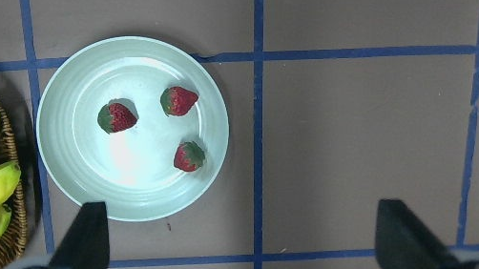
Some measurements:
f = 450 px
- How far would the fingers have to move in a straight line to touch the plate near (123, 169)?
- Distance is 34 cm.
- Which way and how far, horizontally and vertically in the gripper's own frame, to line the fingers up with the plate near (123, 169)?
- Shift 11 cm to the left and 10 cm down.
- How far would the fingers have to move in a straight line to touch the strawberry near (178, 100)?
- Distance is 30 cm.
